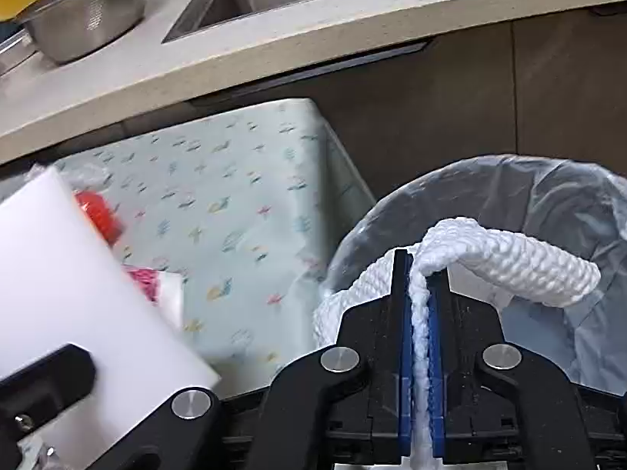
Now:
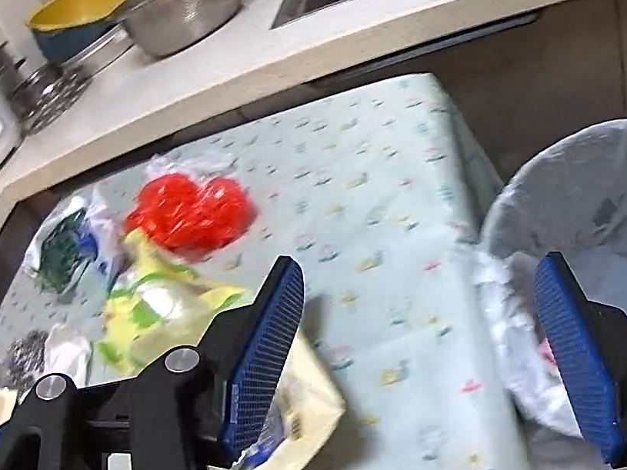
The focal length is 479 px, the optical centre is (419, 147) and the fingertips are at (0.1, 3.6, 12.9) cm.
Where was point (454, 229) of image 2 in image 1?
[303, 263]
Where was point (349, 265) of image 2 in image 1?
[198, 292]
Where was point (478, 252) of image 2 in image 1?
[323, 288]
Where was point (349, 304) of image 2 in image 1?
[193, 332]
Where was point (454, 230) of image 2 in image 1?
[303, 263]
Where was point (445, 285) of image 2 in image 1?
[286, 321]
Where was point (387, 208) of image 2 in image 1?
[242, 236]
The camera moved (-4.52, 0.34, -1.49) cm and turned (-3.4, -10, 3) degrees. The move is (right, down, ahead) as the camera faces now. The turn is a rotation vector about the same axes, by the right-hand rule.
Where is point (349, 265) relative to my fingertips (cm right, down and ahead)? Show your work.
Same point in image 1: (198, 292)
Lens distortion: too large to triangulate
Depth by eye ≈ 35.1 cm
Right of the camera ≈ -5.2 cm
Down from the camera ≈ 9.0 cm
Offset = (right, down, depth) - fingertips = (-5.2, 9.0, 35.1) - (0.1, 3.6, 12.9) = (-5.3, 5.4, 22.2) cm
Would closing now pinch that exact spot? no
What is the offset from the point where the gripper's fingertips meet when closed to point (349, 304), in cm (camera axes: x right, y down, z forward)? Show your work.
Same point in image 1: (193, 332)
Lens distortion: too large to triangulate
Depth by eye ≈ 32.2 cm
Right of the camera ≈ -4.9 cm
Down from the camera ≈ 11.1 cm
Offset = (right, down, depth) - fingertips = (-4.9, 11.1, 32.2) - (0.1, 3.6, 12.9) = (-5.0, 7.5, 19.3) cm
Would closing now pinch that exact spot? no
